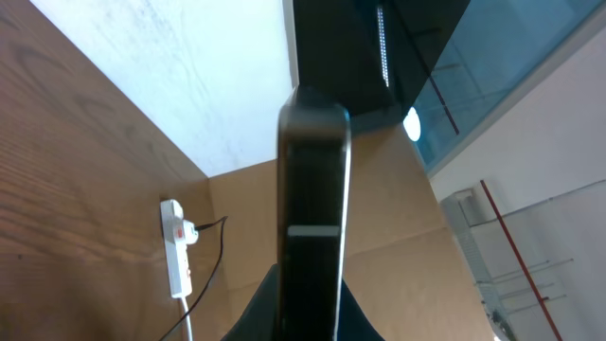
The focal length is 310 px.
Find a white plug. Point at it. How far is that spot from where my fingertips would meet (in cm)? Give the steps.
Where the fingertips would meet: pixel (302, 279), depth: about 9.5 cm
White plug: pixel (180, 231), depth: about 63.9 cm
Forward = object depth - fingertip depth = 63.9 - 9.5 = 54.4 cm
Right of the fingertips: about -26.0 cm
Down from the fingertips: about 9.3 cm
Distance = sqrt(forward^2 + right^2 + down^2) = sqrt(54.4^2 + (-26.0)^2 + 9.3^2) = 61.0 cm
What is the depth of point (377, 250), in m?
1.033
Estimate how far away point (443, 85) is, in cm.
282.5
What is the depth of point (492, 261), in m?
3.094
